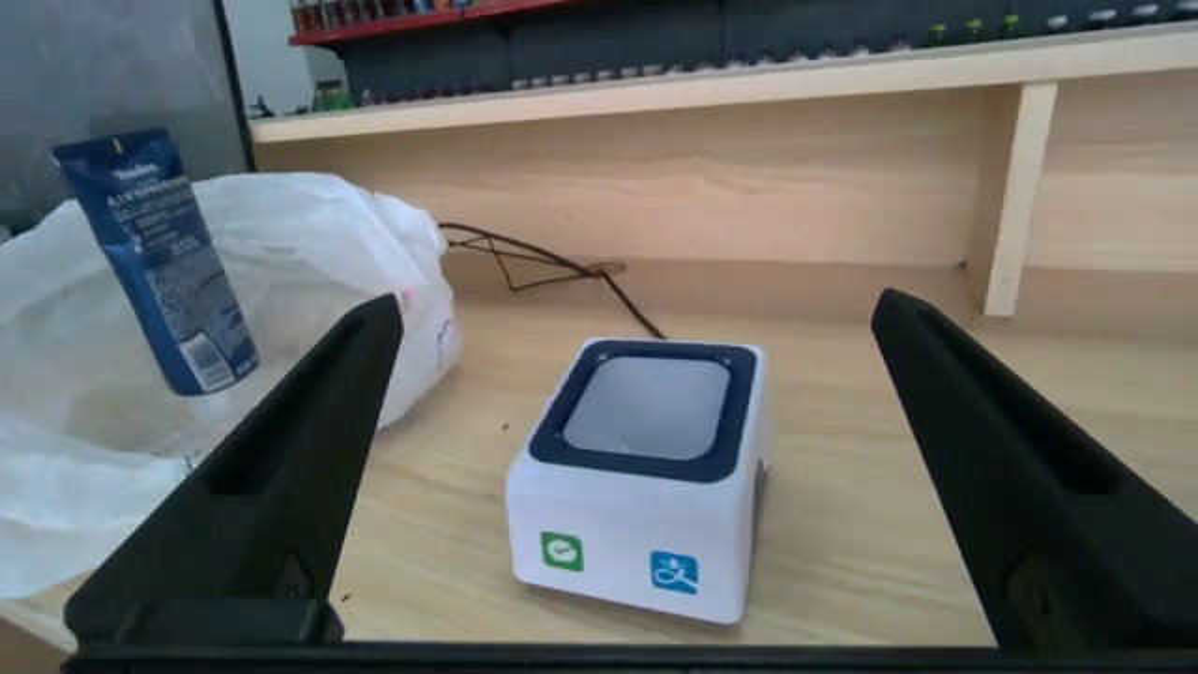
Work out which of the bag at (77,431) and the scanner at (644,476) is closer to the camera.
The scanner
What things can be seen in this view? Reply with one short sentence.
There is a white box-shaped device with a cable, a blue tube, a white plastic bag, wooden shelving with bottles above it, and two black gripper fingers.
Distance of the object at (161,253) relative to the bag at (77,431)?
143 millimeters
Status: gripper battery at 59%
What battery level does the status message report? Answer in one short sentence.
The gripper battery is at 59%.
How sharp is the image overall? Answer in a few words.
Slightly soft and grainy.
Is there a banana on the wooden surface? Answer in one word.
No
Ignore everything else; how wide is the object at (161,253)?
65 millimeters
